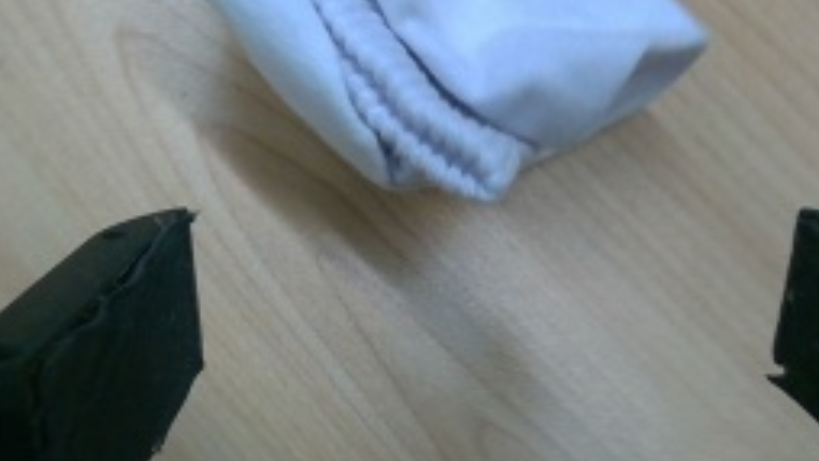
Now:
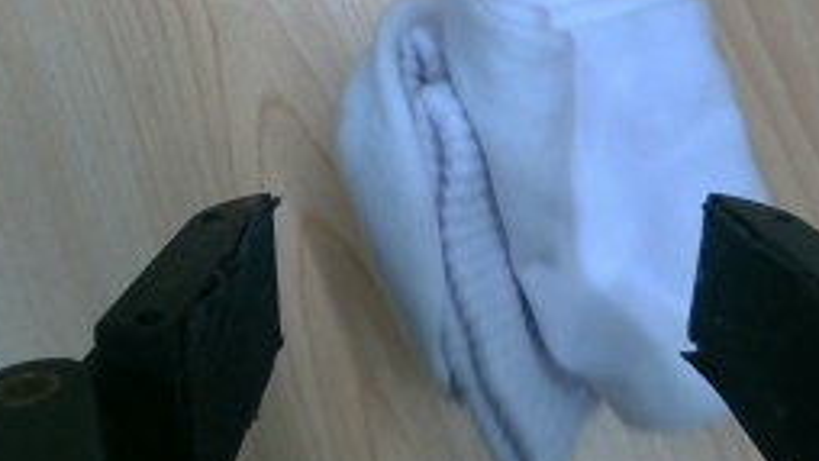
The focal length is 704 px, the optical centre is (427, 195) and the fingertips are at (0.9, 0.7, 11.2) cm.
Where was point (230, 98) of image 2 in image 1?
[84, 45]
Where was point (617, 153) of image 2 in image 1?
out of view
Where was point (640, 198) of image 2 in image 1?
out of view
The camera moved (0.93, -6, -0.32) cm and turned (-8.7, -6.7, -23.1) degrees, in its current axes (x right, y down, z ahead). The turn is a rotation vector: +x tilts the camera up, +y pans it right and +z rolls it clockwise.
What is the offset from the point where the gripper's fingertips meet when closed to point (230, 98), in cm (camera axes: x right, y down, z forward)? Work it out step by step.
In image 1: (84, 45)
Lens distortion: small
Corrected for the turn = (84, 45) rotated by (8.7, 6.7, 23.1) degrees = (270, -170)
Shift in y = -170 − 98 = -268 px
Pixels from centre = -170 − 195 = -365 px
Depth = (focal length × move down − pixels from centre × move ahead) ÷ shift = (704 × (-6) − (-365) × (-0.32)) ÷ (-268) = (-4224 − 116.8) ÷ (-268) = -4340.8 ÷ (-268) = 16.2 cm
Right of the camera = (x − centre x) × depth ÷ focal length = (230 − 427) × 16.2 ÷ 704 = -4.5 cm
Down from the camera = (y − centre y) × depth ÷ focal length = (98 − 195) × 16.2 ÷ 704 = -2.2 cm
Offset = (right, down, depth) − fingertips = (-4.5, -2.2, 16.2) − (0.9, 0.7, 11.2) = (-5.4, -2.9, 5.0) cm
Would the fingertips close on that exact spot? no
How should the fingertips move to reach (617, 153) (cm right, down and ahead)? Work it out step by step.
In image 1: out of view, so can't triangulate
Depth by eye ≈ 13.6 cm
Right of the camera = (x − centre x) × depth ÷ focal length = (617 − 427) × 13.6 ÷ 704 = 3.7 cm
Down from the camera = (y − centre y) × depth ÷ focal length = (153 − 195) × 13.6 ÷ 704 = -0.8 cm
Offset = (right, down, depth) − fingertips = (3.7, -0.8, 13.6) − (0.9, 0.7, 11.2) = (2.8, -1.5, 2.4) cm
Would the fingertips close on that exact spot? no
